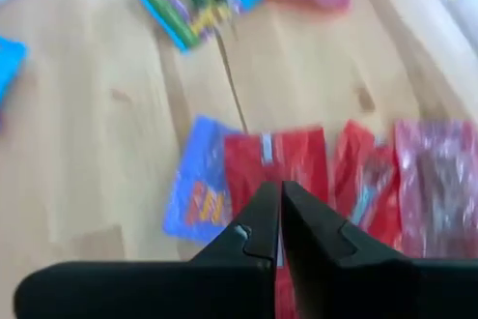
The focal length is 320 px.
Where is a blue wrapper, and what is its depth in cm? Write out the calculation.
Location: (193, 189)
Edge pixels: (191, 239), (223, 124)
Span in the image = √((223 − 191)² + (239 − 124)²) = 119 px
Actual span ≈ 7.1 cm
Distance from the camera = focal length × actual span ÷ span in the image = 320 × 7.1 ÷ 119 = 19.1 cm
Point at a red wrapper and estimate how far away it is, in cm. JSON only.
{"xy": [271, 169], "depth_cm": 18.0}
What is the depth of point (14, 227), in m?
0.188
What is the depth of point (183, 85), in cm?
21.7
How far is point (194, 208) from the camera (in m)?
0.179
